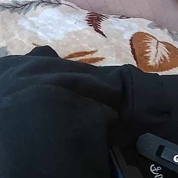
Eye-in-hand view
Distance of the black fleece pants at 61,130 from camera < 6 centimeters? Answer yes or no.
no

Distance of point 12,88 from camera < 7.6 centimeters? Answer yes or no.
no

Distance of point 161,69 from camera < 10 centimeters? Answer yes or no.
no

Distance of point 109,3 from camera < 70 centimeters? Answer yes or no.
yes

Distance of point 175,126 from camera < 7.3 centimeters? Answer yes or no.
no

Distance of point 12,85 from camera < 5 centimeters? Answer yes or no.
no

